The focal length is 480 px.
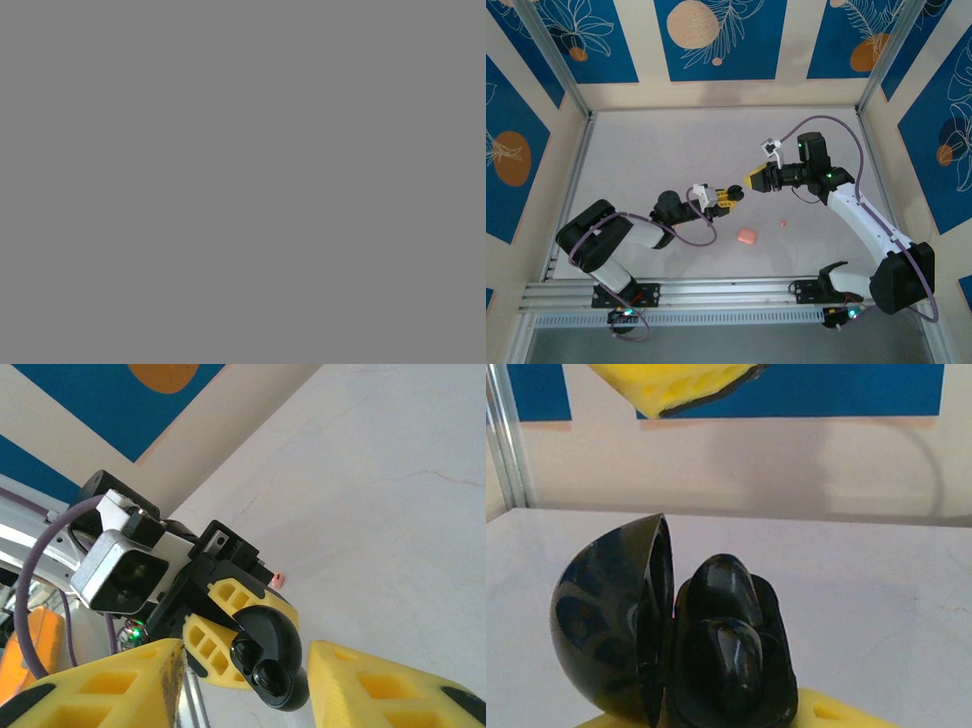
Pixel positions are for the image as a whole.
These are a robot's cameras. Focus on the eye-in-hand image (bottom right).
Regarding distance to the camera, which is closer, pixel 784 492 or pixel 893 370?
pixel 893 370

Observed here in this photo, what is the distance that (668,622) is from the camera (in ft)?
0.265

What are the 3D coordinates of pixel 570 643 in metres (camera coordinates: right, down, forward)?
(-0.022, 0.014, 0.066)

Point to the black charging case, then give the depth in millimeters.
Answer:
(734,707), 66 millimeters

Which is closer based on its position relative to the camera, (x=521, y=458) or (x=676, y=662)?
(x=676, y=662)

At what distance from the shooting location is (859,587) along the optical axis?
0.464 metres

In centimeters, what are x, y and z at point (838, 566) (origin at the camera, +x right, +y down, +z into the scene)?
(11.7, 2.2, 50.6)

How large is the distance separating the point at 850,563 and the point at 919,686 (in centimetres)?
19.3

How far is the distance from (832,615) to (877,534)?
187 mm

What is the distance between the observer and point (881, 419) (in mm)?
611

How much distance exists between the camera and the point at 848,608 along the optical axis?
17.10 inches

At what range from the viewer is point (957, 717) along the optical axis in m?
0.309

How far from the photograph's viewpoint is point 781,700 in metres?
0.069

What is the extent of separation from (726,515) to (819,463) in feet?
0.522

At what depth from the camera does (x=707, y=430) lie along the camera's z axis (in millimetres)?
677

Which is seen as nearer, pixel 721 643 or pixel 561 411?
pixel 721 643

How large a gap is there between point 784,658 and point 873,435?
0.596 m

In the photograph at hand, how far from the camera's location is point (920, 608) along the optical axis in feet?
1.401

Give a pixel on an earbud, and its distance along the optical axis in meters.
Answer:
(732, 645), 0.069 meters
